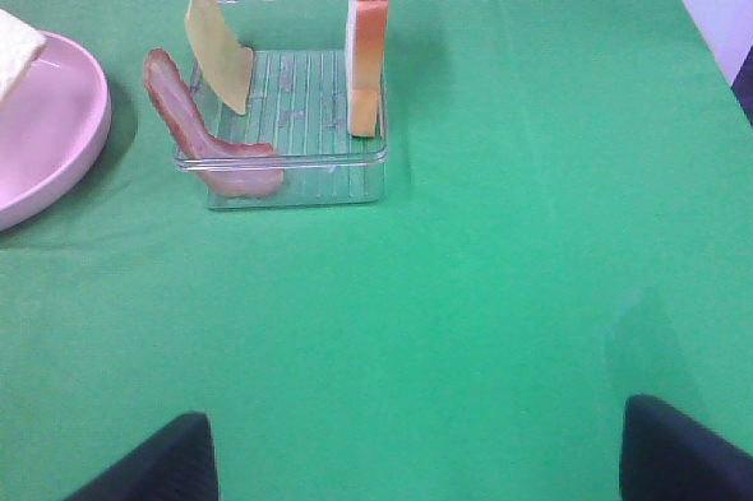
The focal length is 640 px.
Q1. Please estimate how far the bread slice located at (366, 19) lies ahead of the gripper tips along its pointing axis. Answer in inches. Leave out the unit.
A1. 12.5

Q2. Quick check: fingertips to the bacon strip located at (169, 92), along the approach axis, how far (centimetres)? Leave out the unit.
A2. 30.6

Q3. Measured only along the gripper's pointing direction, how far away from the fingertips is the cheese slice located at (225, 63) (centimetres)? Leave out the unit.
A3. 40.8

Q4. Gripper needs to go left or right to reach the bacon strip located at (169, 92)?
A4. left

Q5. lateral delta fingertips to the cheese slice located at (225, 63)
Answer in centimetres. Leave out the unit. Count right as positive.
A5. -12.8

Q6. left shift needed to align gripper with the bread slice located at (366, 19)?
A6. yes

